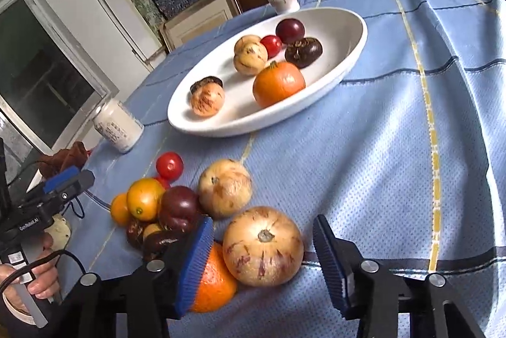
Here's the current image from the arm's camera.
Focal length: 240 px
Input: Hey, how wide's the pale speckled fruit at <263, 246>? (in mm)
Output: 43 millimeters
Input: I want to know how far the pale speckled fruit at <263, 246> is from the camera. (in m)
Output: 0.113 meters
